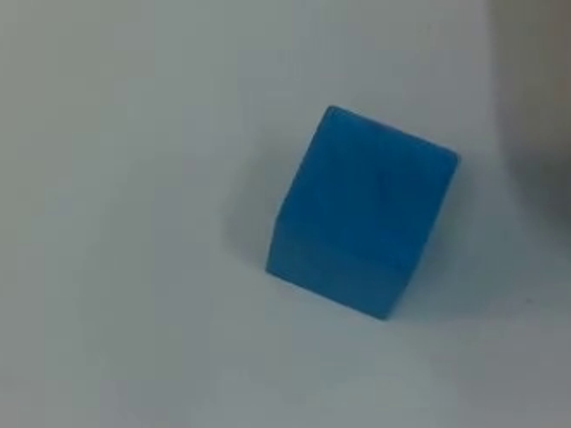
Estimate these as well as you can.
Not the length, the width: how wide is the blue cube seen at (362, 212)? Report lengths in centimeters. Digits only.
5
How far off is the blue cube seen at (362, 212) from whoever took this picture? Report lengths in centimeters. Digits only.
35
